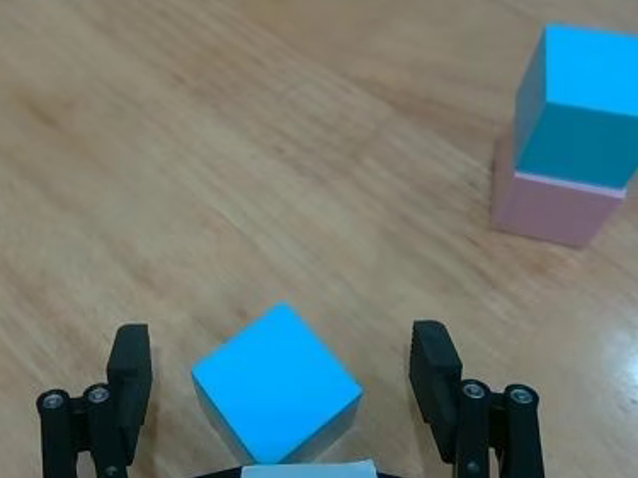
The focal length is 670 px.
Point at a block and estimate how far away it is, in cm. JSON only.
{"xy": [592, 101], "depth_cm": 16.7}
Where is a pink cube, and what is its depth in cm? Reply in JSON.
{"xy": [543, 208], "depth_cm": 19.8}
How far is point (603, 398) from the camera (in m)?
0.182
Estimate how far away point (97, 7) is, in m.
0.287
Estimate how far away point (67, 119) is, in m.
0.251
